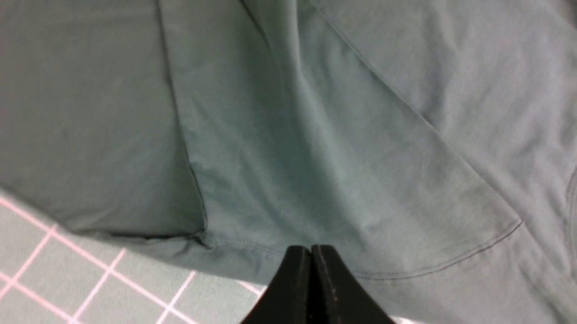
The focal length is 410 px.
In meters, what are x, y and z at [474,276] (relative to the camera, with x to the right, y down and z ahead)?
(0.127, 0.077, 0.295)

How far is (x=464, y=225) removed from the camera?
300mm

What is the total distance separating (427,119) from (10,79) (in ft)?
0.983

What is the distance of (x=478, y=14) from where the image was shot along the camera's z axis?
1.056 ft

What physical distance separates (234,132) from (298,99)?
0.173ft

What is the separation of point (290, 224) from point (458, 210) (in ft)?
0.407

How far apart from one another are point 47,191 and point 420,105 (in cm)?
27.1

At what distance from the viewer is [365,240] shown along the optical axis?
282mm

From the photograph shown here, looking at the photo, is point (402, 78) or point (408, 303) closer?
point (408, 303)

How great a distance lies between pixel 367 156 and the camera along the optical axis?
0.300 m

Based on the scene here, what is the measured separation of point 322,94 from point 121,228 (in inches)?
6.67

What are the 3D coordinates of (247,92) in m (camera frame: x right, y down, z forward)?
(-0.036, -0.056, 0.298)

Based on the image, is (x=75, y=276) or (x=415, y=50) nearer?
(x=75, y=276)

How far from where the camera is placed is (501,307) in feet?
0.965

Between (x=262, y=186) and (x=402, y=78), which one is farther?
(x=402, y=78)

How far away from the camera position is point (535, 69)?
12.63 inches

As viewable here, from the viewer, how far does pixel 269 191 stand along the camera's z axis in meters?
0.287

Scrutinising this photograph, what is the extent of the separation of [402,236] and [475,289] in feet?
0.215

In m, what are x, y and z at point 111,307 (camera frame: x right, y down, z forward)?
(-0.123, 0.091, 0.272)

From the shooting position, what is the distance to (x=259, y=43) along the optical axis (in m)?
0.304

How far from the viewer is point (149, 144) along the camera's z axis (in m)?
0.288
